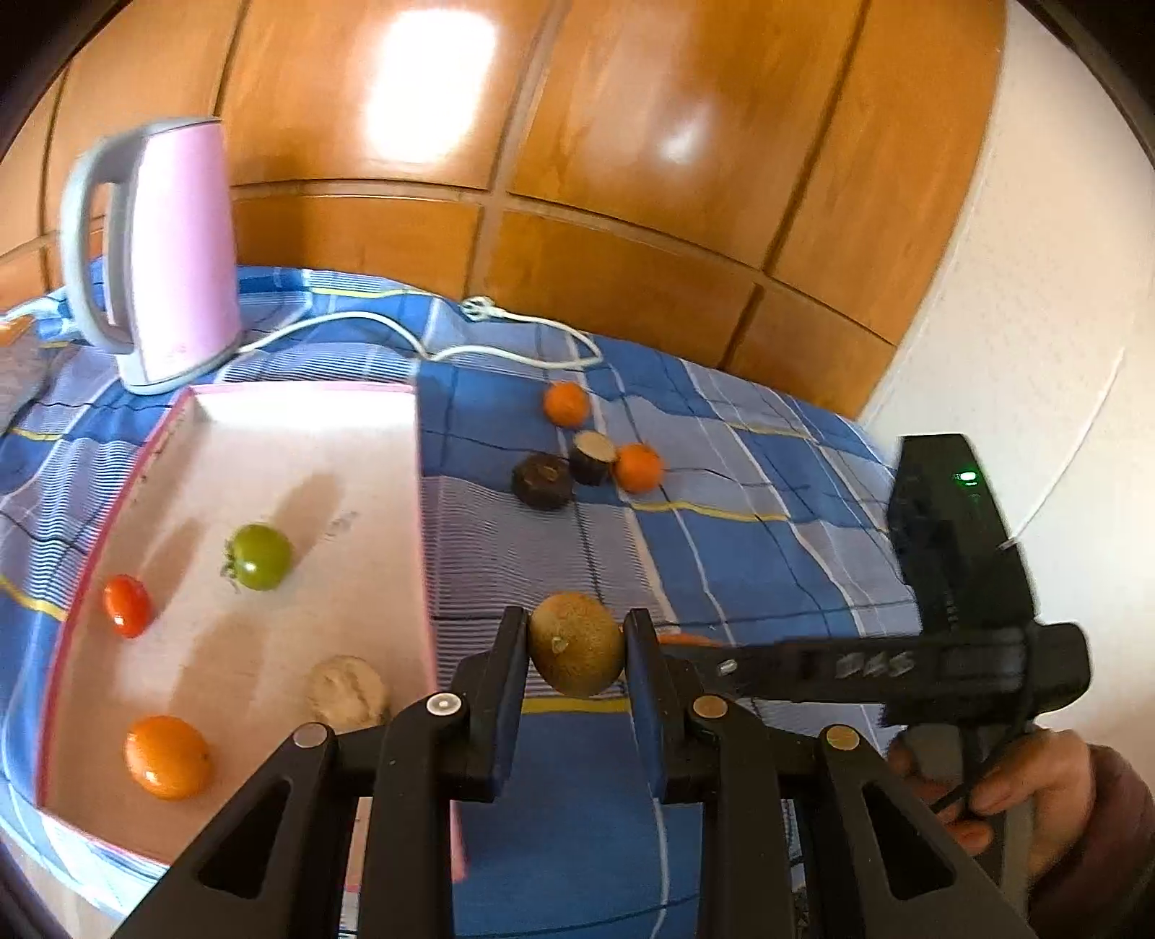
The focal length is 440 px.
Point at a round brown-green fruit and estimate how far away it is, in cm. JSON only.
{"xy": [574, 646], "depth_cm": 10.3}
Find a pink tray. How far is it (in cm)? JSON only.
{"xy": [303, 426], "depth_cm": 26.9}
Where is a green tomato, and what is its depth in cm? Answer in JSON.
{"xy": [258, 557], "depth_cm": 16.4}
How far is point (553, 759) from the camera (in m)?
0.169
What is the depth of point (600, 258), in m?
0.488
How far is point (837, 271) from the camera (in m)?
0.529
